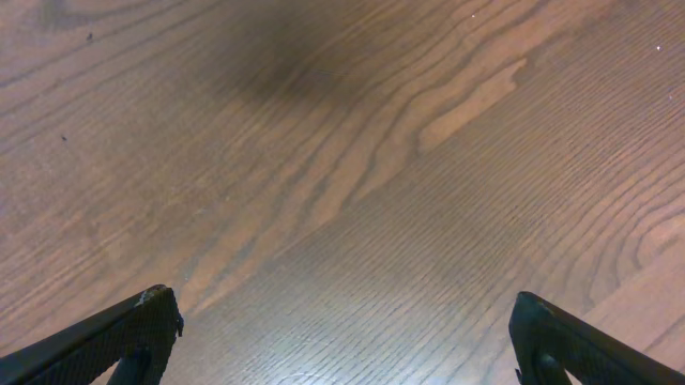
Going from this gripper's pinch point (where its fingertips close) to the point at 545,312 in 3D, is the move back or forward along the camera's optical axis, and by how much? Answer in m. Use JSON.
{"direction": "back", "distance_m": 0.017}

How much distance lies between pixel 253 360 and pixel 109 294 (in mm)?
123

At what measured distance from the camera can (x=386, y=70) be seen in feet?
0.953

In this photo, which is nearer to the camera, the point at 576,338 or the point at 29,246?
the point at 576,338

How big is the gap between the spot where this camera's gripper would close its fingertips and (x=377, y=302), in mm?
189

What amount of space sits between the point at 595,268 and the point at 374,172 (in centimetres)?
19.8

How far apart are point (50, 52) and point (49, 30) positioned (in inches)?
0.76

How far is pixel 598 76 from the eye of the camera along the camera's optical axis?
29.6cm

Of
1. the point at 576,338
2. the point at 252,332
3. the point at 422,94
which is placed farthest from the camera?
the point at 422,94

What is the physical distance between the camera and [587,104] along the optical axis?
0.294 meters

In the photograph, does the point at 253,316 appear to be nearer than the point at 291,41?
Yes

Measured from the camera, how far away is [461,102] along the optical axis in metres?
0.290

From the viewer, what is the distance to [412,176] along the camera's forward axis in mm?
283

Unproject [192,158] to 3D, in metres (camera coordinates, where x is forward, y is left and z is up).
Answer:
(0.279, 0.118, 0.026)

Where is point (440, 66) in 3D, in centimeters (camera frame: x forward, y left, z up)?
(29.2, -8.5, 10.5)

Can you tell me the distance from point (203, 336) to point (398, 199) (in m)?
0.186

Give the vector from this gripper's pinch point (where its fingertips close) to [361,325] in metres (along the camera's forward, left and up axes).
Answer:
(0.177, -0.017, -0.071)

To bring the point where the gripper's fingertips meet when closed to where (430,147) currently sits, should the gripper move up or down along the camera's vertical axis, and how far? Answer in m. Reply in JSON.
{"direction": "up", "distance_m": 0.071}

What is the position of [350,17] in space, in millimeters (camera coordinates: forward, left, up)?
(293, -9, 147)

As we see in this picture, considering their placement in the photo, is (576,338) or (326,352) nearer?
(576,338)

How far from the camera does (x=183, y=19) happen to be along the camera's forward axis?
0.947ft

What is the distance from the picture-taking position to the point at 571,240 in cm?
28.3

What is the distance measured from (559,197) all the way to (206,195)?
0.947ft

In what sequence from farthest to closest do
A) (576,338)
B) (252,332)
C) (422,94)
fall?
(422,94)
(252,332)
(576,338)

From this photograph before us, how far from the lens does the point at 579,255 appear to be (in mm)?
282

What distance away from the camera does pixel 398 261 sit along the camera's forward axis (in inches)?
10.90

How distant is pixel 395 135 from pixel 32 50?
1.002 feet
